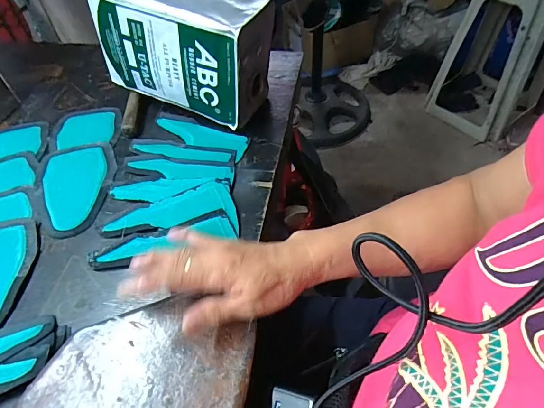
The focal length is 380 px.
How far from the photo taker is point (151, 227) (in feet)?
1.46

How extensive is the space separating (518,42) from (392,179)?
592 mm

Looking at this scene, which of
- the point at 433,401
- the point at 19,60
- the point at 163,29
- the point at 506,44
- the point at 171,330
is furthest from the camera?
the point at 506,44

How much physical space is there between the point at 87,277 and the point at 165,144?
0.22m

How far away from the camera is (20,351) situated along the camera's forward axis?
0.35 m

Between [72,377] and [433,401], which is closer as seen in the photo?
[433,401]

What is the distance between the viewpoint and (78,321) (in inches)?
15.03

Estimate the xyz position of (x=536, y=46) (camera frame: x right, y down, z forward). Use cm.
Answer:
(85.4, -50.9, 124.5)

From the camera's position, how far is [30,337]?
14.14 inches

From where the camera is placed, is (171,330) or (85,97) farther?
(85,97)

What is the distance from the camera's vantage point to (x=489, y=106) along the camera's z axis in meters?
1.56

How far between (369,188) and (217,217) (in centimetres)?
111.3

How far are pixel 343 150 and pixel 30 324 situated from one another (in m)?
1.36

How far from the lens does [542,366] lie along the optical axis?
18.0 cm

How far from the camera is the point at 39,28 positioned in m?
2.02

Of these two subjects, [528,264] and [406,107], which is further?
[406,107]

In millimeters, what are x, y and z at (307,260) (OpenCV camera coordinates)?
(32, 51, 345)

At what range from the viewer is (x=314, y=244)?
359 mm

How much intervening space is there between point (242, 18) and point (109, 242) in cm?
31.0

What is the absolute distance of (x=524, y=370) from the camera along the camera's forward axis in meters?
0.19

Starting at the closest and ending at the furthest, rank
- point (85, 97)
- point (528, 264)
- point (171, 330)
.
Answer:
point (528, 264), point (171, 330), point (85, 97)

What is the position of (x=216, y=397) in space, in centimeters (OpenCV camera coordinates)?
(-4.6, 15.9, 31.0)

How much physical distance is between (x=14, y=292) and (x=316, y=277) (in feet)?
1.05
